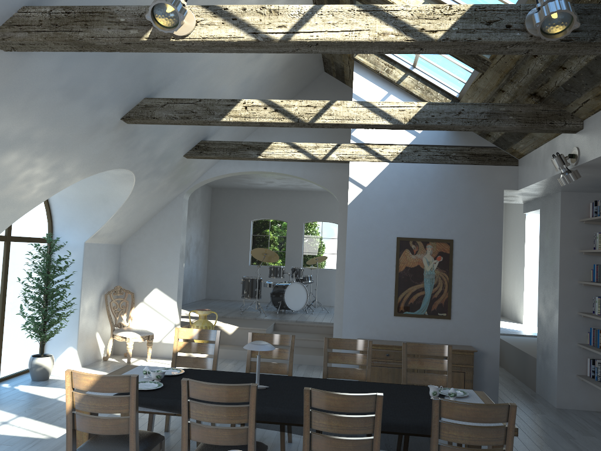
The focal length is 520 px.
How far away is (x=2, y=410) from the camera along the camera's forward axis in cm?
550

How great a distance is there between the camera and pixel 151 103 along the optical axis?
537cm

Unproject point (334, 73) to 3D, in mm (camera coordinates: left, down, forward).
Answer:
(-535, -2415, 8254)

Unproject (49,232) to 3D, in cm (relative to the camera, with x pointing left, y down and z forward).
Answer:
(364, 10, 754)

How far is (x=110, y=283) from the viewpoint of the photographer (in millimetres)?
8365

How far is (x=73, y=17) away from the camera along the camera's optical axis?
11.1 feet

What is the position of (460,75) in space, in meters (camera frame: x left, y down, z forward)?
(-1.95, -1.83, 6.34)

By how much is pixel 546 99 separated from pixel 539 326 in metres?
3.69

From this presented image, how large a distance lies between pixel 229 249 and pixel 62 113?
9.26m

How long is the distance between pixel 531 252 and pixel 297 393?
9.04 m

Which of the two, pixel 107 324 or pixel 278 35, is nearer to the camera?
pixel 278 35

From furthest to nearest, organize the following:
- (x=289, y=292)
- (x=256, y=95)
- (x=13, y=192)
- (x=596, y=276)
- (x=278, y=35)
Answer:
(x=289, y=292), (x=256, y=95), (x=596, y=276), (x=13, y=192), (x=278, y=35)

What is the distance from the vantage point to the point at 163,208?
8646 mm

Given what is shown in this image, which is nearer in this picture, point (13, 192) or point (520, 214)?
point (13, 192)

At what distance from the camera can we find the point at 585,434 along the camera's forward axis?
18.5 ft

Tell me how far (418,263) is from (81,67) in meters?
4.63

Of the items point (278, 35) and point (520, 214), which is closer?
point (278, 35)

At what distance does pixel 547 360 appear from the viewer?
7.00 meters

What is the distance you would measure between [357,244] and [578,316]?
9.69ft

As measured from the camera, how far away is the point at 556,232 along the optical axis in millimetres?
6855

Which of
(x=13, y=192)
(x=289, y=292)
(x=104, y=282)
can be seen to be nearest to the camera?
(x=13, y=192)

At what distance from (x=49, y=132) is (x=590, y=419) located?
6.70 m

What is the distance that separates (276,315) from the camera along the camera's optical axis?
10.7 metres
